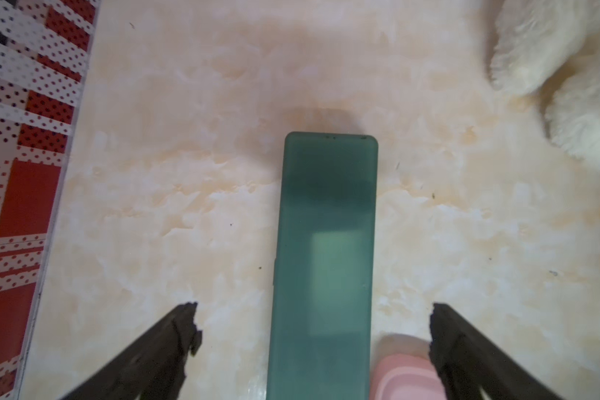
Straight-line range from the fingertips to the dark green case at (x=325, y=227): eight centimetres.
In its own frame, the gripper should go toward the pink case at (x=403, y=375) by six centimetres right and ten centimetres down.
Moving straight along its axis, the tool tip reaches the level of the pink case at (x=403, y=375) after three centimetres.
